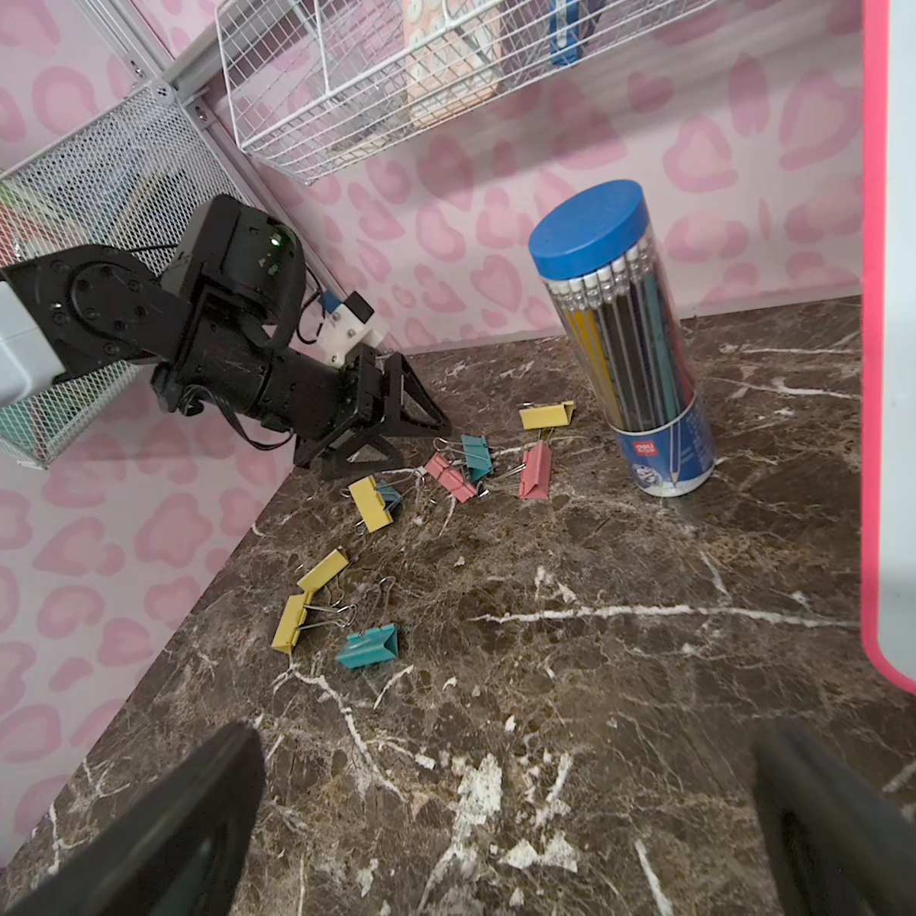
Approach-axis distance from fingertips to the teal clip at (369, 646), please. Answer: 25.2 cm in the pointing direction.
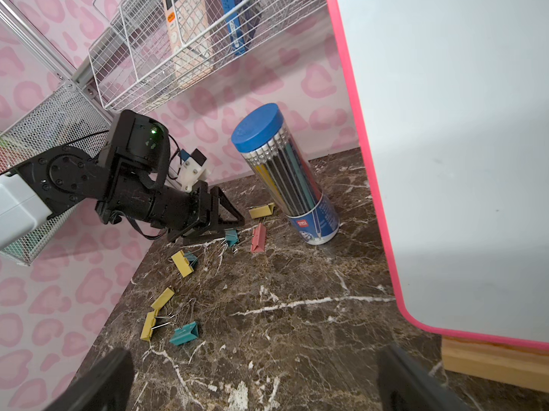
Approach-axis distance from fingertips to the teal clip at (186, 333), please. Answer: 24.7 cm in the pointing direction.
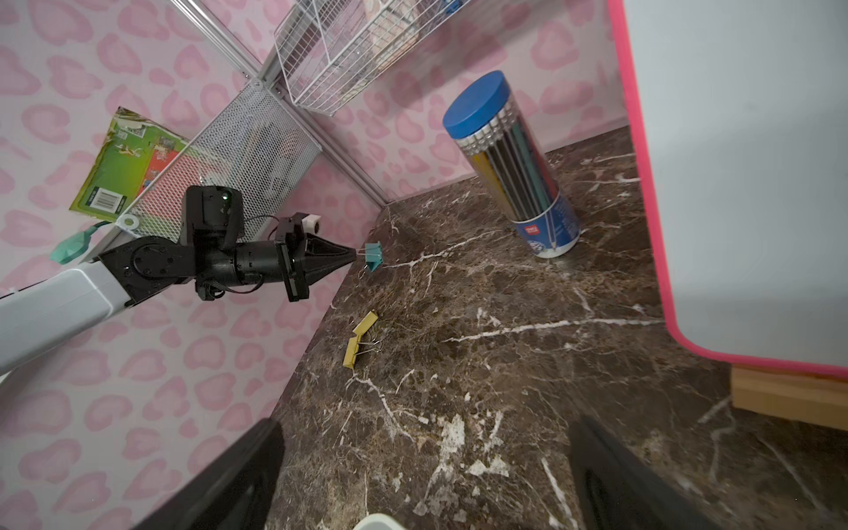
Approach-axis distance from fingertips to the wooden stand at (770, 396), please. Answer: 5.6 cm in the pointing direction.
